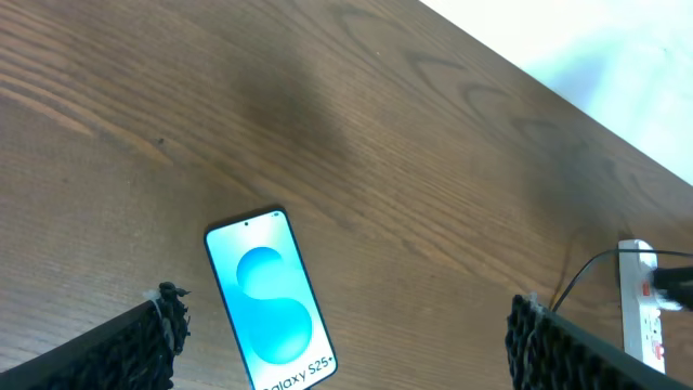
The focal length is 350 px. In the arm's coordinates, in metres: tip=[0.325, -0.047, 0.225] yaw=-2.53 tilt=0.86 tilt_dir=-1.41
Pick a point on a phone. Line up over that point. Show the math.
Phone: at (263, 282)
Going straight down, the gripper lands at: (224, 306)
Offset right in the image ≈ 0.029 m
Offset up in the image ≈ 0.021 m
Image right, in the arm's axes = (cos(yaw), sin(yaw)) = (cos(-2.53), sin(-2.53)) = (-0.819, -0.574)
Image up, in the arm's axes = (-sin(yaw), cos(yaw)) = (0.574, -0.819)
Move = offset right × image right + offset up × image up = 0.029 × (-0.819, -0.574) + 0.021 × (0.574, -0.819) = (-0.012, -0.034) m
Target = tip + move = (0.325, -0.047) + (-0.012, -0.034) = (0.313, -0.081) m
Distance to move = √((-0.012)² + (-0.034)²) = 0.036 m
Already lined up (within 0.02 m)? 0.036 ≥ 0.02, so no
